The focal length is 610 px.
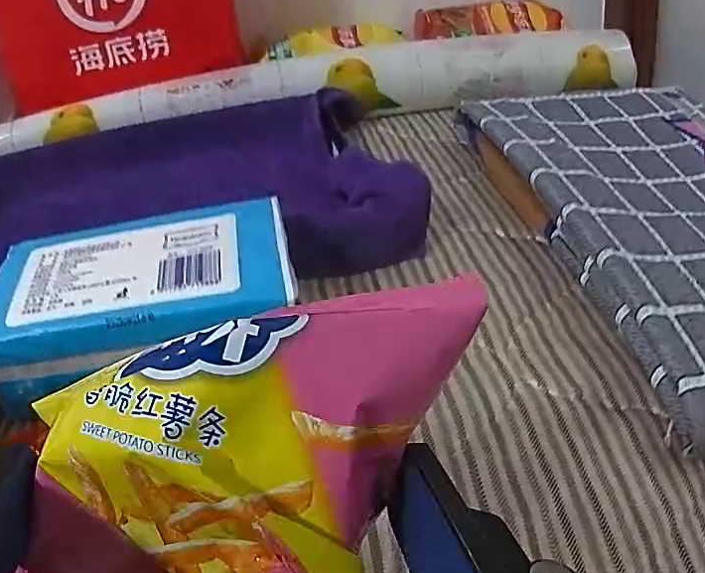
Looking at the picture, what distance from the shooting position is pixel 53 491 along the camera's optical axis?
92 mm

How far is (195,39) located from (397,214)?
296mm

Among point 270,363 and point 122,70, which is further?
point 122,70

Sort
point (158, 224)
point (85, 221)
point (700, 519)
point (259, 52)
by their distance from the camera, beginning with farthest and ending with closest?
point (259, 52)
point (85, 221)
point (158, 224)
point (700, 519)

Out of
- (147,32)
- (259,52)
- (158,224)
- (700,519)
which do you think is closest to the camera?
(700,519)

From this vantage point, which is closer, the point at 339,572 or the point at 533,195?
the point at 339,572

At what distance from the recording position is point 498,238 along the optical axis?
1.264 ft

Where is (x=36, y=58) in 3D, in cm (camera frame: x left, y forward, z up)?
(28.8, 49.2, 22.0)

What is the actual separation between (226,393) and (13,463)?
0.127 feet

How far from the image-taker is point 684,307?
28.0 cm

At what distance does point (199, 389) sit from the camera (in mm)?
97

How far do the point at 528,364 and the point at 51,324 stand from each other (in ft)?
0.76

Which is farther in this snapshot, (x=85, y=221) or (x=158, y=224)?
(x=85, y=221)

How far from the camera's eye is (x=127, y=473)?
0.09 m

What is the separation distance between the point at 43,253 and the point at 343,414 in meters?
0.26

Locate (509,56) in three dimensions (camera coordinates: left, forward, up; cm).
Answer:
(-15.4, 53.0, 20.9)

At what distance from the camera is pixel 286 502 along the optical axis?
0.09 meters

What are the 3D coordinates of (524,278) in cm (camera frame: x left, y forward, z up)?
(-10.2, 35.2, 0.5)

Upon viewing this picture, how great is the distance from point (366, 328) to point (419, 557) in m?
0.04

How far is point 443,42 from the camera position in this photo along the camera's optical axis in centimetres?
53.0

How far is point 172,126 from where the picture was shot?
49.3cm

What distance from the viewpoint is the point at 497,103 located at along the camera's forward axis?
465 millimetres

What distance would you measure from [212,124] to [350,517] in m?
0.45
